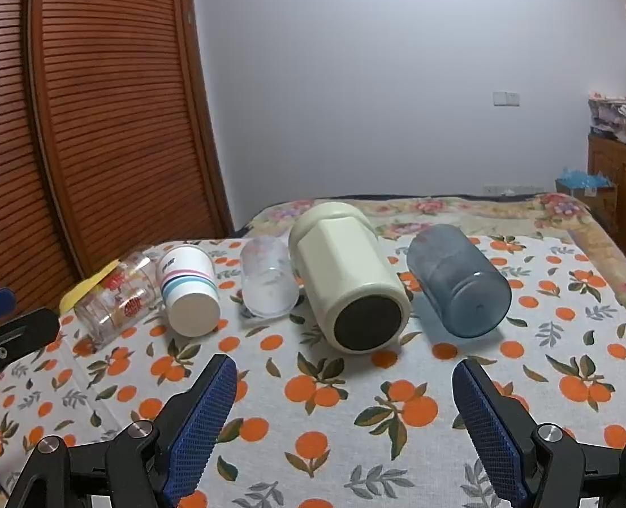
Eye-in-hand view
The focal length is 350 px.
- I'd like the distance from the camera to the surface at (x=201, y=177).
- 1.37 m
- I'd like the distance from the camera to the surface at (x=577, y=476).
- 0.05 m
- I'd like the distance from the camera to the surface at (x=436, y=89).
- 1.86 m
- I'd like the distance from the camera to the surface at (x=238, y=221).
- 2.70 m
- I'd like the distance from the camera to the surface at (x=454, y=173).
- 2.06 m
- I'd like the distance from the camera to the surface at (x=251, y=299).
- 0.33 m
